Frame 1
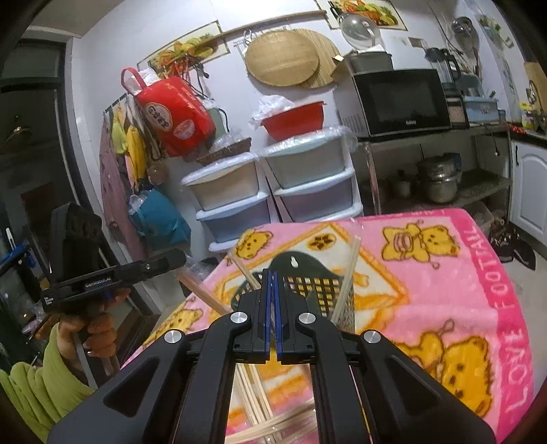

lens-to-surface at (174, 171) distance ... 1.094 m.
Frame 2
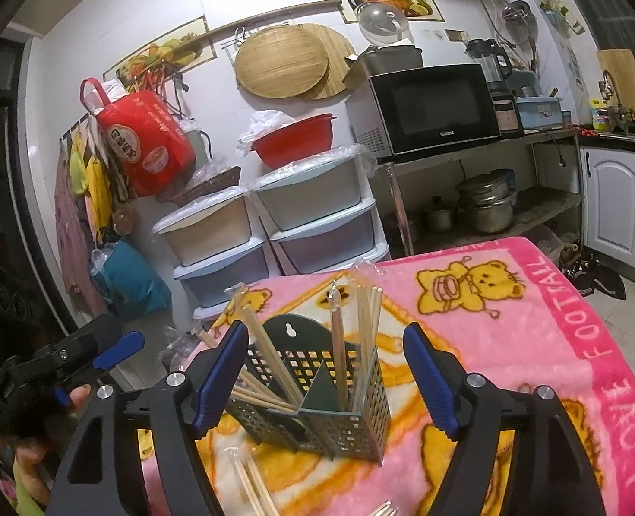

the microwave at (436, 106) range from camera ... 0.645 m.
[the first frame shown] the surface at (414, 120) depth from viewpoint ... 0.596 m.
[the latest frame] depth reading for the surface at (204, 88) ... 0.880 m.
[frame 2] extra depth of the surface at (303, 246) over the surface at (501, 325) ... 0.499 m.
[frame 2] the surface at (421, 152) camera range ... 0.715 m.
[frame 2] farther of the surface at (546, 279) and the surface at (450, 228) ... The surface at (450, 228).
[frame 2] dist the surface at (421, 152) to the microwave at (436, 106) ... 0.161 m.
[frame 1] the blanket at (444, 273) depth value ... 0.309 m.
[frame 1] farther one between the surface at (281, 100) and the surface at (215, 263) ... The surface at (215, 263).
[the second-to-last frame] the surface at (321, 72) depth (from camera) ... 0.864 m.
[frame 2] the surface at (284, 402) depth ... 0.242 m.
